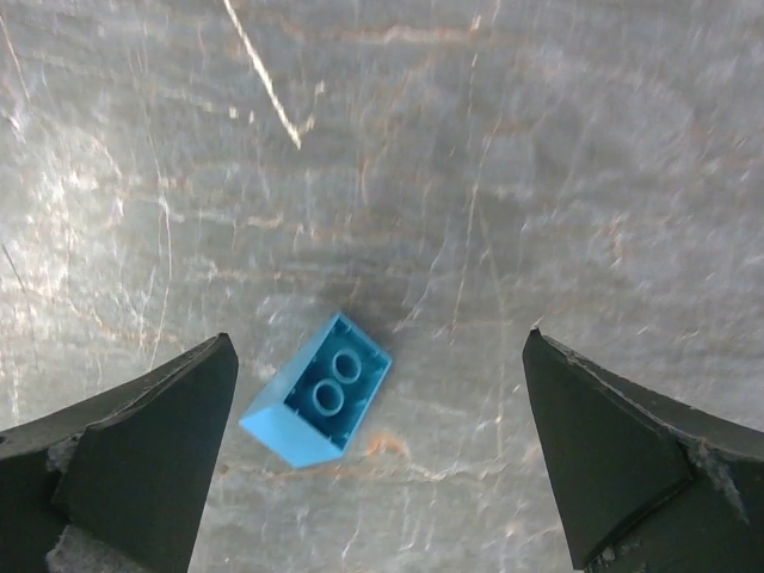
The distance separating the blue block from the fingertips is 5.9 cm.
